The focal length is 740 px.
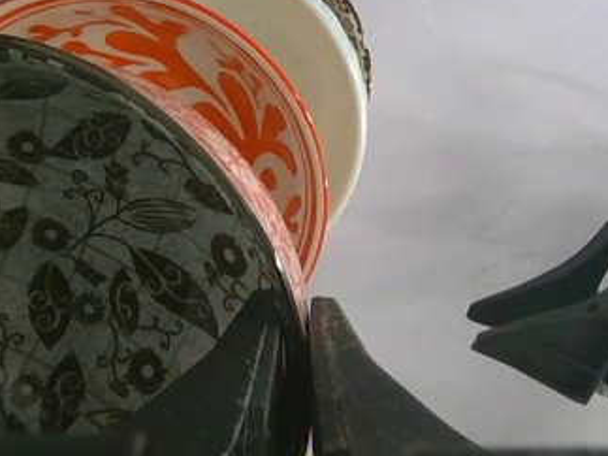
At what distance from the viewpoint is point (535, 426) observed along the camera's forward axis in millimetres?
737

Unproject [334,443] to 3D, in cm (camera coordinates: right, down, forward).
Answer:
(0.3, 2.3, 8.1)

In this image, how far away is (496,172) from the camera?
0.646 metres

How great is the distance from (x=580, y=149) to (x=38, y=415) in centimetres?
55.2

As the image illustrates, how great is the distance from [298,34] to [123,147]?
3.76 inches

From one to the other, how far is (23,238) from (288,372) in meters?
0.076

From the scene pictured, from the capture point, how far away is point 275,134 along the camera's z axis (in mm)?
197

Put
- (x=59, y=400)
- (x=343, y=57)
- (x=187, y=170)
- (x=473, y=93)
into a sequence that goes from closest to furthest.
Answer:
(x=187, y=170), (x=59, y=400), (x=343, y=57), (x=473, y=93)

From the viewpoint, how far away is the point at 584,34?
59.4cm

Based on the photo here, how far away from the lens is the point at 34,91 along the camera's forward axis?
0.477 feet

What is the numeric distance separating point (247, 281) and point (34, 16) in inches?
3.48

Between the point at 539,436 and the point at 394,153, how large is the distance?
0.326 meters

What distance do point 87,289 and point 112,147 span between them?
3.8 cm

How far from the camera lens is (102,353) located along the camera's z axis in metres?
0.176

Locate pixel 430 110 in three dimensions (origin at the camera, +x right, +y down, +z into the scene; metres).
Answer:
(0.109, -0.101, 0.636)

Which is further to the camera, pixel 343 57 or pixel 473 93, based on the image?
pixel 473 93

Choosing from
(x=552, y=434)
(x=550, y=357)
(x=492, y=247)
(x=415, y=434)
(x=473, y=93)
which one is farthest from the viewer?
(x=552, y=434)

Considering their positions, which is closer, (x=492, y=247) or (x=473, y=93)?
(x=473, y=93)

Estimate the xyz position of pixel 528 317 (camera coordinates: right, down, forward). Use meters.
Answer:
(0.161, 0.064, 0.530)

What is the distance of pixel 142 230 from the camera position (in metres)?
0.166

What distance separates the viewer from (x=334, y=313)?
130mm

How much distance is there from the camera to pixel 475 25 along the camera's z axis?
603mm

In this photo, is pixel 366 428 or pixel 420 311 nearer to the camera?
pixel 366 428
